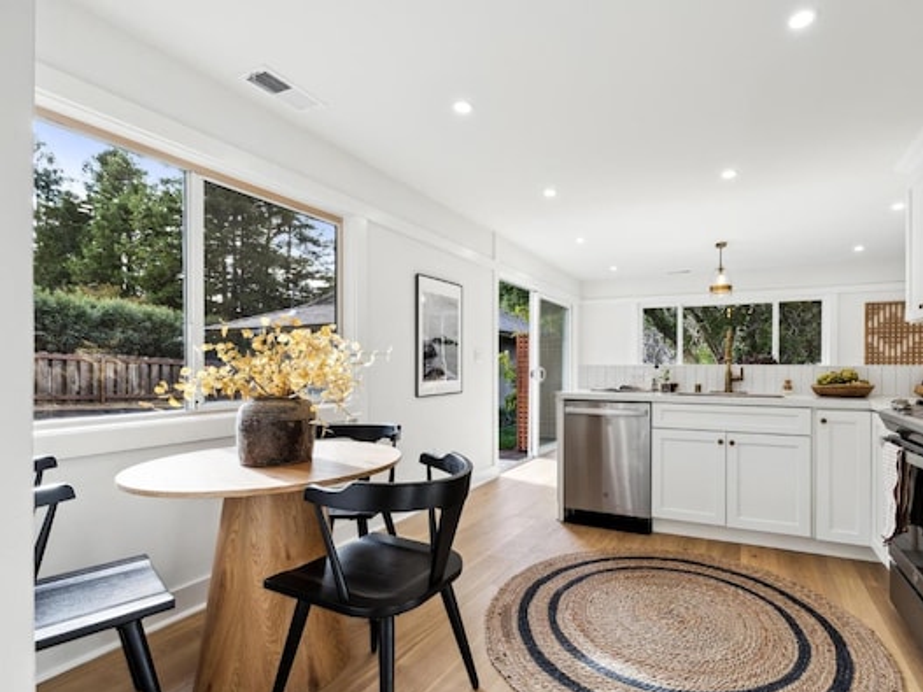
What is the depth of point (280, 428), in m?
1.808
